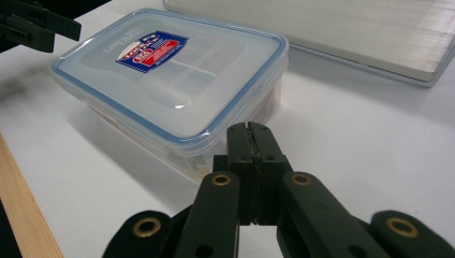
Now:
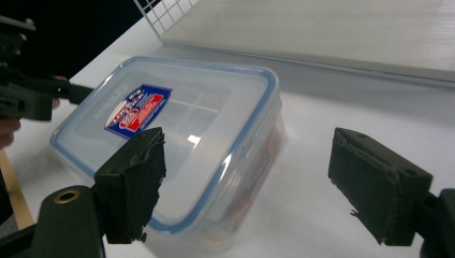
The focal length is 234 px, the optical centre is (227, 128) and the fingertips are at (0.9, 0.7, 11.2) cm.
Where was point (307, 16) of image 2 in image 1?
[309, 10]
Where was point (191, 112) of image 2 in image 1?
[208, 56]
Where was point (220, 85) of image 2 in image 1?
[235, 40]
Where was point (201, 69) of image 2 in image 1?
[217, 26]
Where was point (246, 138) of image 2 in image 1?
[257, 82]
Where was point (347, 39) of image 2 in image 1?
[342, 33]
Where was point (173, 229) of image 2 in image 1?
[182, 142]
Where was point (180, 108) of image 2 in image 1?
[197, 53]
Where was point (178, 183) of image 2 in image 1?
[192, 108]
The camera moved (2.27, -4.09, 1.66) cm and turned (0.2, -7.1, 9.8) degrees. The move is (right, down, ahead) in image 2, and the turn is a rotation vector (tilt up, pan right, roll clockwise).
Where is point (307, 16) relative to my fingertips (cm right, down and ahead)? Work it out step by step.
Same point in image 1: (309, 10)
Lens distortion: small
With the camera's turn undone = (309, 10) rotated by (-0.2, 7.1, -9.8) degrees = (320, -10)
Shift in y = -10 - 16 = -26 px
Pixels from centre = -10 - 128 = -138 px
Depth = (focal length × move down - pixels from centre × move ahead) / shift = (234 × (-4.09) - (-138) × 1.66) / (-26) = (-957.06 - (-229.08)) / (-26) = -727.98 / (-26) = 28.0 cm
Right of the camera ≈ 9.7 cm
Down from the camera ≈ -13.5 cm
From the fingertips = (right, down, depth) - fingertips = (9.7, -13.5, 28.0) - (0.9, 0.7, 11.2) = (8.8, -14.2, 16.8) cm
Between the fingers? no
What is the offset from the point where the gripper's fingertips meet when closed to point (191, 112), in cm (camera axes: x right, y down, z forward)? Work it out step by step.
Same point in image 1: (208, 56)
Lens distortion: small
With the camera's turn undone = (208, 56) rotated by (-0.2, 7.1, -9.8) degrees = (225, 59)
Shift in y = 59 - 112 = -53 px
Pixels from centre = 59 - 128 = -69 px
Depth = (focal length × move down - pixels from centre × move ahead) / shift = (234 × (-4.09) - (-69) × 1.66) / (-53) = (-957.06 - (-114.54)) / (-53) = -842.52 / (-53) = 15.9 cm
Right of the camera = (x - centre x) × depth / focal length = (191 - 227) × 15.9 / 234 = -2.4 cm
Down from the camera = (y - centre y) × depth / focal length = (112 - 128) × 15.9 / 234 = -1.1 cm
From the fingertips = (right, down, depth) - fingertips = (-2.4, -1.1, 15.9) - (0.9, 0.7, 11.2) = (-3.3, -1.8, 4.7) cm
Between the fingers? no
